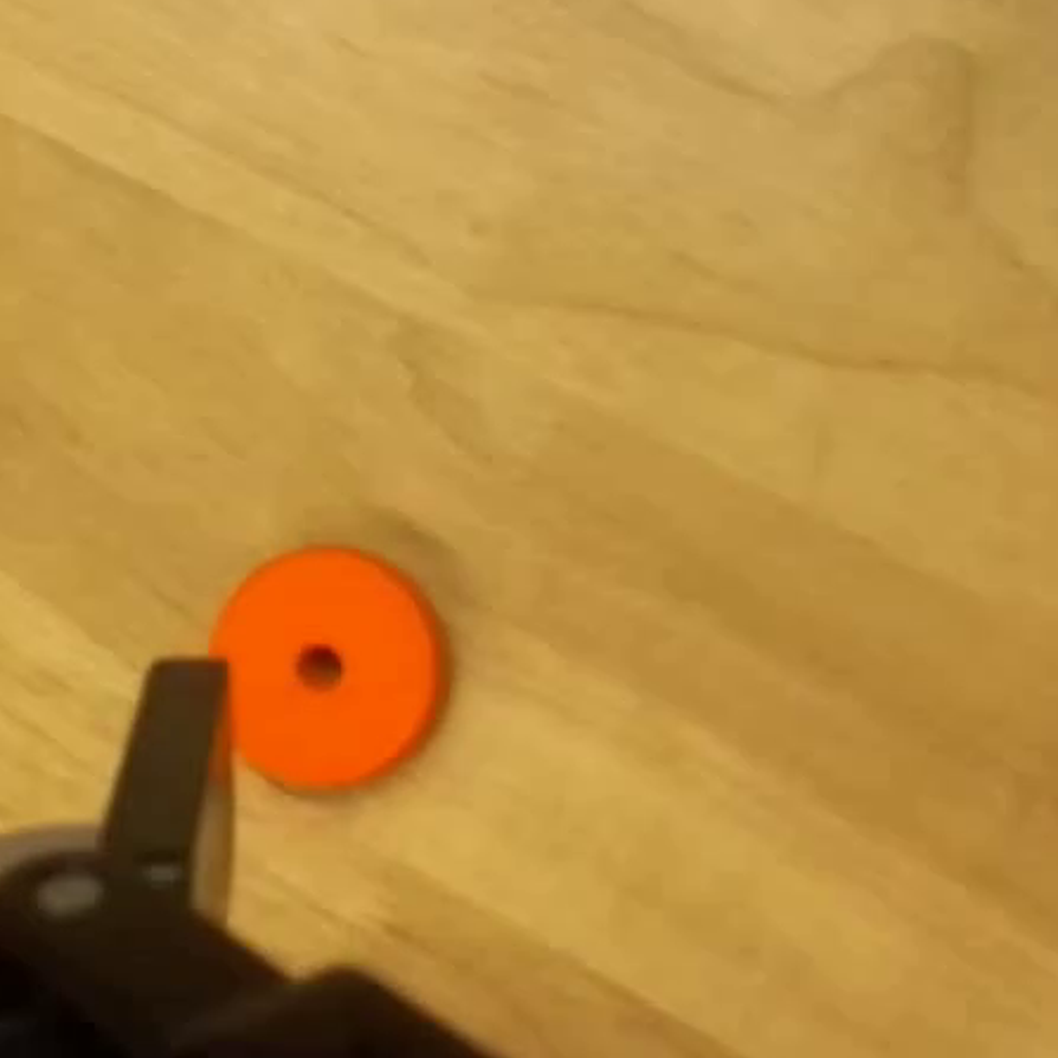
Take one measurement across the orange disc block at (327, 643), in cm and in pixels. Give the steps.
True size ≈ 3.8 cm
Opposite edges: (305, 547), (361, 789)
Apparent size = √((361 - 305)² + (789 - 547)²) = 248 px
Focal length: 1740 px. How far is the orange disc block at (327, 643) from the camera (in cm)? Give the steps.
Distance from the camera = focal length · true size / apparent size = 1740 · 3.8 / 248 = 26.7 cm
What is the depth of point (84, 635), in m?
0.282
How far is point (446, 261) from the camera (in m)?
0.273
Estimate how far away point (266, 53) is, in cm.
27.9
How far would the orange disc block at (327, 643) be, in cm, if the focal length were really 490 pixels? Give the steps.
Distance from the camera = focal length · true size / apparent size = 490 · 3.8 / 248 = 7.5 cm
